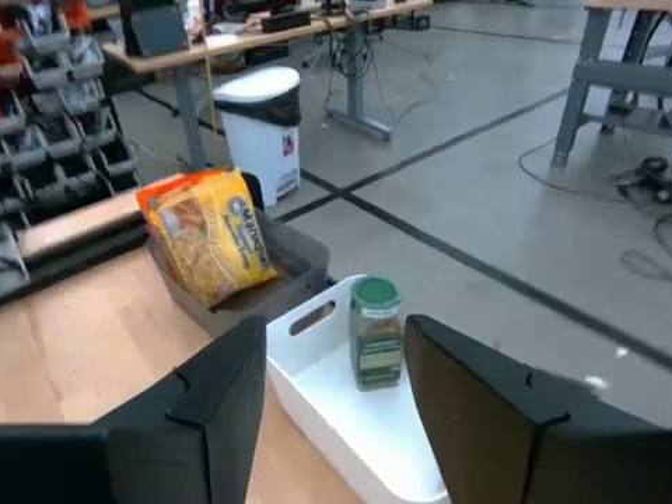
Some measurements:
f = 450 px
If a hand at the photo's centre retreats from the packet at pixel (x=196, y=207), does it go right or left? right
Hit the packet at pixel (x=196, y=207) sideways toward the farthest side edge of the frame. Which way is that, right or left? right
